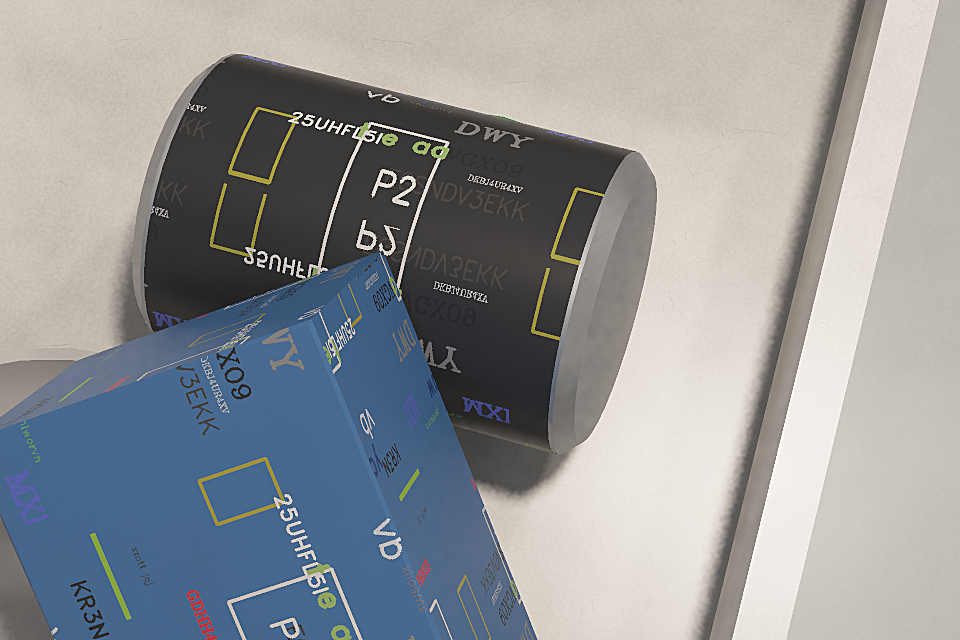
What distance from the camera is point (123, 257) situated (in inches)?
23.42

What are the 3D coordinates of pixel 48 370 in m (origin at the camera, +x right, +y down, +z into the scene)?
(-0.109, 0.013, 0.558)

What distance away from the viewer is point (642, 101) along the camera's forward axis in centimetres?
59.8

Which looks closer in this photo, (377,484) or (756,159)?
(377,484)

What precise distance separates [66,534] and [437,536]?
0.076 meters

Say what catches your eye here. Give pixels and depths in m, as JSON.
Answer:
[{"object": "can", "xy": [446, 214], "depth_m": 0.496}]

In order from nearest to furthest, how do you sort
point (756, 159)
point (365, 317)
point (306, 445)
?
point (306, 445)
point (365, 317)
point (756, 159)

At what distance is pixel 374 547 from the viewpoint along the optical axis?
43.9cm

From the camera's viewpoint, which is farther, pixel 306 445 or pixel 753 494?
pixel 753 494

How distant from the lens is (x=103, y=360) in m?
0.494

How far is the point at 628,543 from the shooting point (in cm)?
57.9

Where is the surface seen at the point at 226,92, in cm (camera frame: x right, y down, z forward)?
(-5.9, -5.3, 51.7)

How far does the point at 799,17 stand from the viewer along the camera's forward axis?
1.972 ft

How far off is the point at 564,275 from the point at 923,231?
0.146 metres

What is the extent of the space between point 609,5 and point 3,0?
166mm

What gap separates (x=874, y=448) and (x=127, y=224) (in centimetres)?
20.8

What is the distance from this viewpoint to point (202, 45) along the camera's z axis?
23.78 inches

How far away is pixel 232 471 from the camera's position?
440 millimetres
